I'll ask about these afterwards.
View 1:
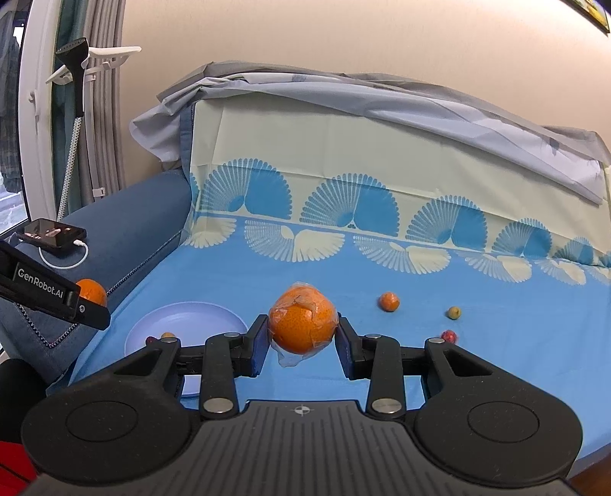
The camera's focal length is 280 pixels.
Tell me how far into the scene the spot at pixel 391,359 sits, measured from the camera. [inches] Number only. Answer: 3.2
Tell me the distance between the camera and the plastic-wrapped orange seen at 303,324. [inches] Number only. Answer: 4.9
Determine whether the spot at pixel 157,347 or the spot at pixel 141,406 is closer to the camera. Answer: spot at pixel 141,406
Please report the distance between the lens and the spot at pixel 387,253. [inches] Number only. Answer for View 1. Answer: 28.7
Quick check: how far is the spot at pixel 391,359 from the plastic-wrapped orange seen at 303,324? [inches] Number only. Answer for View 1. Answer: 2.0
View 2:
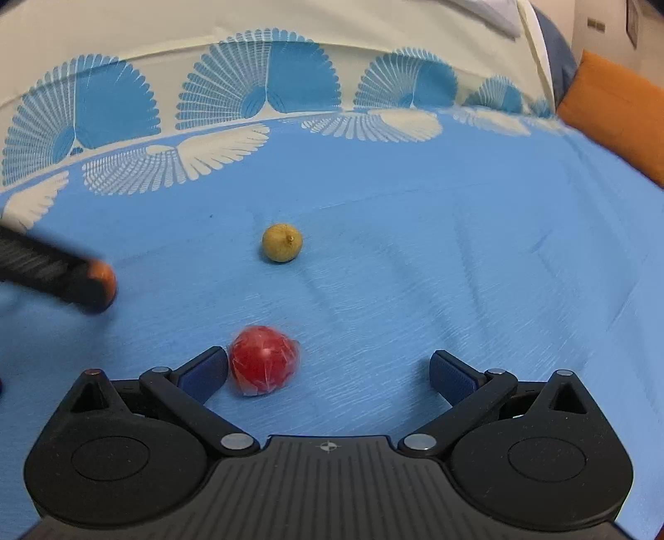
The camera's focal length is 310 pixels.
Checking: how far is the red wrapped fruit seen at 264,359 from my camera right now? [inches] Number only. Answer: 4.9
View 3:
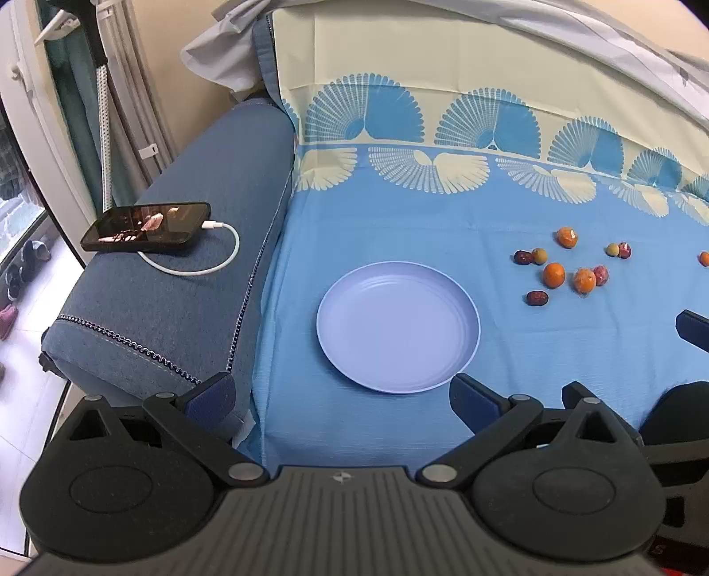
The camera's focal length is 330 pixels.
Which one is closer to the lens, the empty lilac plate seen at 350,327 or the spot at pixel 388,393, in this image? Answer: spot at pixel 388,393
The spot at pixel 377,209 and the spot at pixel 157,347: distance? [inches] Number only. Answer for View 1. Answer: 29.6
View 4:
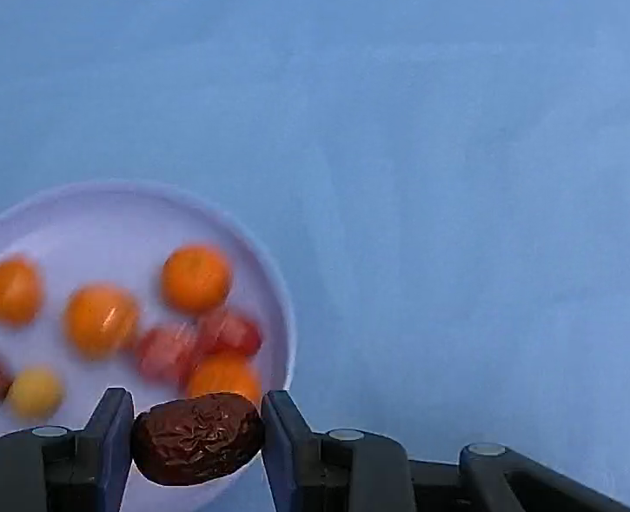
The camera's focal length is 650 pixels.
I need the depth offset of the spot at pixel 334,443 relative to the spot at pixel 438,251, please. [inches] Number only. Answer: -11.0
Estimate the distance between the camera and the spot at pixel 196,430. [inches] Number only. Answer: 5.1
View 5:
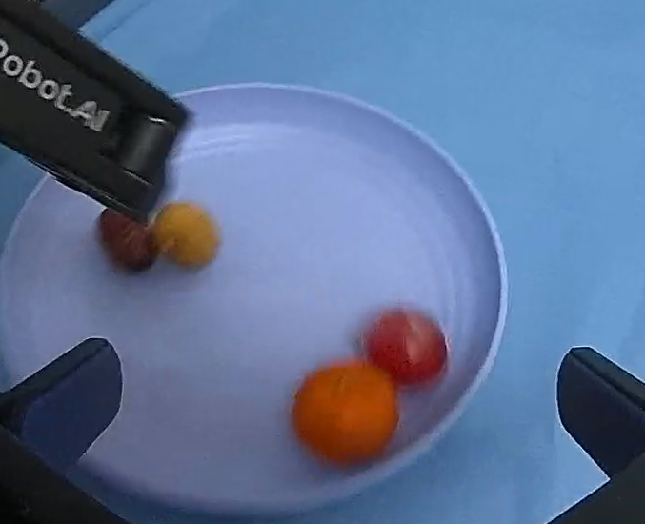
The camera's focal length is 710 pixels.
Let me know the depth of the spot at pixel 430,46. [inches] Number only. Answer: 15.6
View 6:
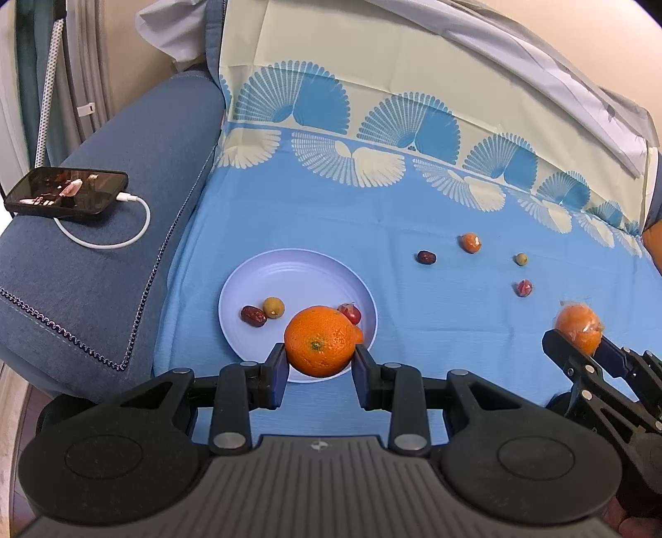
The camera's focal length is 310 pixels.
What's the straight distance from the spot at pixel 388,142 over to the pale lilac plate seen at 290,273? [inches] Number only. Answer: 18.5
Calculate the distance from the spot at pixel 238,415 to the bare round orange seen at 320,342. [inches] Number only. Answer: 2.6
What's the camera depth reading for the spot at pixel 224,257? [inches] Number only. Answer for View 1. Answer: 26.6
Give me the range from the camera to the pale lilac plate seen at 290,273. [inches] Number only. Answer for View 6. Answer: 17.1
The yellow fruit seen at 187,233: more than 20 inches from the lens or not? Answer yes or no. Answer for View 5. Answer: no
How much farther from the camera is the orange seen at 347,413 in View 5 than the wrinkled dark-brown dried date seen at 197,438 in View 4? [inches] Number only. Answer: 4.2
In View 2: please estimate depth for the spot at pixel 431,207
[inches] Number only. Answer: 10.0
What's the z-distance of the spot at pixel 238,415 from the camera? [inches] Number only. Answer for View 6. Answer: 2.8
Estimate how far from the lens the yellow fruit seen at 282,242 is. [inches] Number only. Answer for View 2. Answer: 7.7
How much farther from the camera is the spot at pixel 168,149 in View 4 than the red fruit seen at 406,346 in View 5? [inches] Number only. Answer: 6.3
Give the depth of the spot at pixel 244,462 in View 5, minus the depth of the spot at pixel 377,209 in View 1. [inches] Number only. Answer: -20.7
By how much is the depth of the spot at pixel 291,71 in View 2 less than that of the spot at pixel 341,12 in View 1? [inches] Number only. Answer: 10.4
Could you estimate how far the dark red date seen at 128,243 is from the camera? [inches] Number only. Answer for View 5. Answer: 11.3
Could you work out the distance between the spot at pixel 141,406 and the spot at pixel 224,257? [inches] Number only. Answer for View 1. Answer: 25.4
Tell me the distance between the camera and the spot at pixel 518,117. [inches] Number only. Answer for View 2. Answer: 24.1
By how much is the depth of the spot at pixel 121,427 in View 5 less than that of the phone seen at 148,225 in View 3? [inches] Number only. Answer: 2.4
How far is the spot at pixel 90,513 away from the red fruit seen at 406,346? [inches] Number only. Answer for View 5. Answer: 7.6
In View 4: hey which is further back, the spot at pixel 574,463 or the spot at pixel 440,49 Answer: spot at pixel 440,49
